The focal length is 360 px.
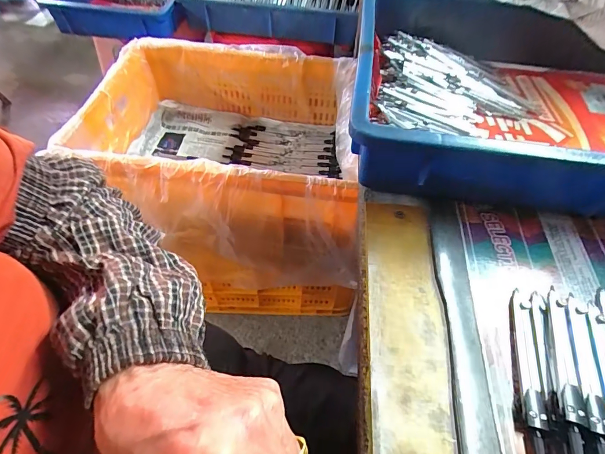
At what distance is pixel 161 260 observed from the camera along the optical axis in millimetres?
266

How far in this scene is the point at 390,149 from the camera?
27.4 cm

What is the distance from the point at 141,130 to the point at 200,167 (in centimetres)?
28.9

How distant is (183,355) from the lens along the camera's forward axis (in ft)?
0.64

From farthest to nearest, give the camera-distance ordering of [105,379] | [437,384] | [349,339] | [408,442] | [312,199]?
[349,339] > [312,199] > [437,384] > [408,442] > [105,379]

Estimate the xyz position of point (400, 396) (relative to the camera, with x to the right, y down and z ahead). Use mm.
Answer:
(63, 108, 228)

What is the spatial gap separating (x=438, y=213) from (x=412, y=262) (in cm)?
6.0

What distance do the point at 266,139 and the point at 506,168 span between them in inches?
23.32

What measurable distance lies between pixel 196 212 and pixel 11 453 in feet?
1.33

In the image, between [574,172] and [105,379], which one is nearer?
[105,379]

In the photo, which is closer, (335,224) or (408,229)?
(408,229)

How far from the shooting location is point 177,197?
0.56 metres

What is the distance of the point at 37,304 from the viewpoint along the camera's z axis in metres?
0.21

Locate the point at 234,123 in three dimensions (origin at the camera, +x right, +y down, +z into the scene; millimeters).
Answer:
(-153, -236, 812)

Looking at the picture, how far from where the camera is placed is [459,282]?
0.28 m

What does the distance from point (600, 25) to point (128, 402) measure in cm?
53.6

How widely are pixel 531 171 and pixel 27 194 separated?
375mm

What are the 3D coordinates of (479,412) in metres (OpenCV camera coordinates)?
(0.110, 0.115, 0.222)

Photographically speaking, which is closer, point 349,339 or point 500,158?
point 500,158

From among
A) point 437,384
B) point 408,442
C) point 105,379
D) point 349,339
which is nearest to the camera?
point 105,379

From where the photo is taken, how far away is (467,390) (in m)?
0.23

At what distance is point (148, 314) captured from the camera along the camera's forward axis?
0.665ft

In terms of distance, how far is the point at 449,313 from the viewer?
0.867 feet
